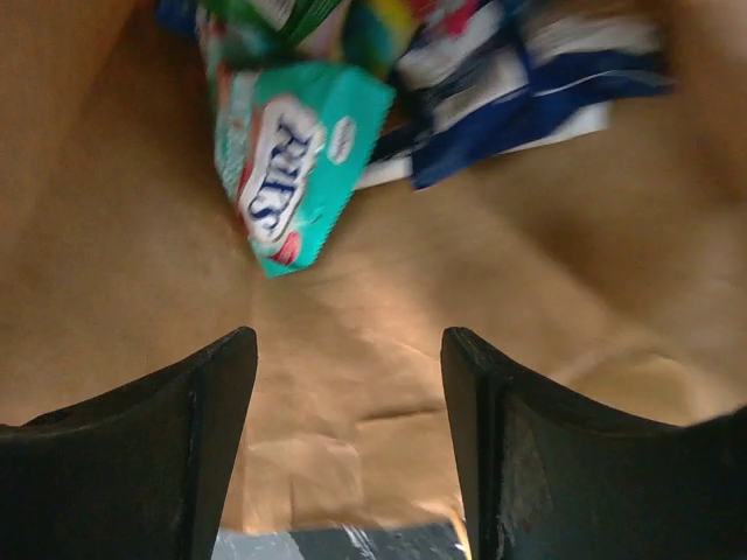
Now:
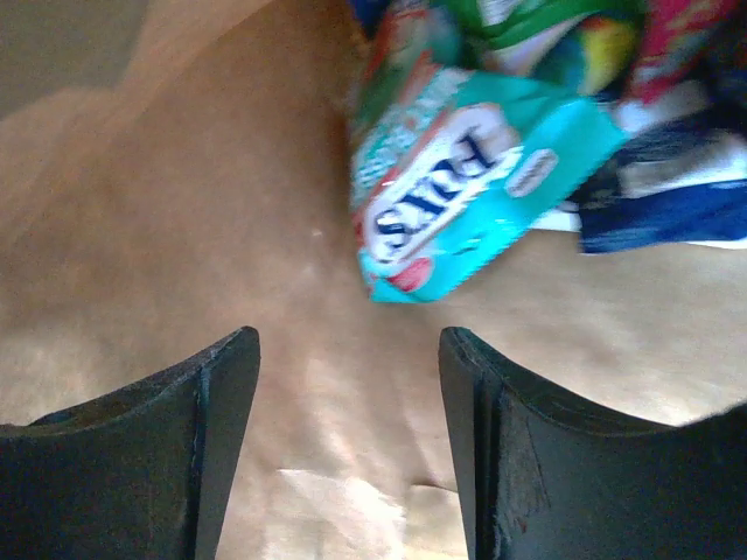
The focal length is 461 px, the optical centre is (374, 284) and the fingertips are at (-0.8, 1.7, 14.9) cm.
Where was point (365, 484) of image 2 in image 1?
[319, 436]
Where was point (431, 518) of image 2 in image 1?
[379, 443]
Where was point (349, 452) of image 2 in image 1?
[301, 413]
